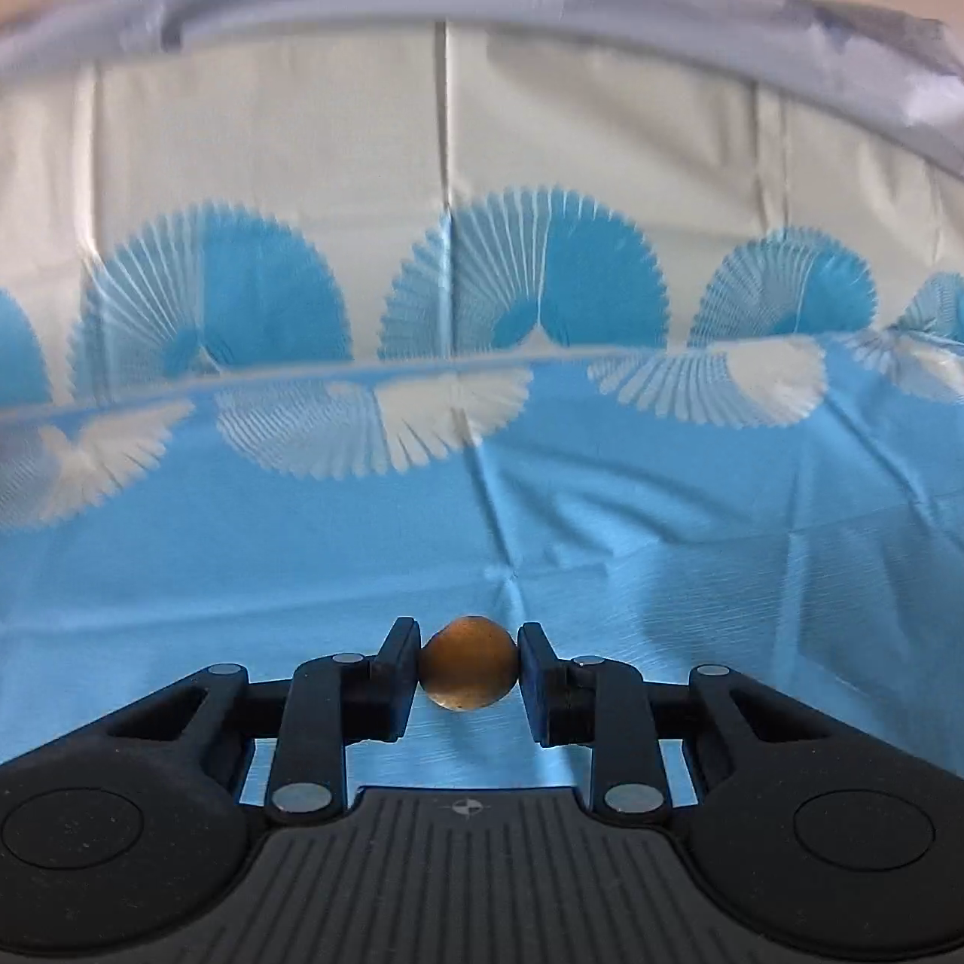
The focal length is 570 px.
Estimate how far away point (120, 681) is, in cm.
24.0
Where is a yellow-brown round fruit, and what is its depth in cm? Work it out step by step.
Pixel: (468, 662)
Opposite edges: (428, 697), (508, 635)
Size in the image = sqrt((508 - 428)^2 + (697 - 635)^2) = 101 px
True size ≈ 2.3 cm
Depth = focal length * true size / size in the image = 570 * 2.3 / 101 = 13.0 cm
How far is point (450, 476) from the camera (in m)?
0.358
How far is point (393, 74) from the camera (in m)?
0.363
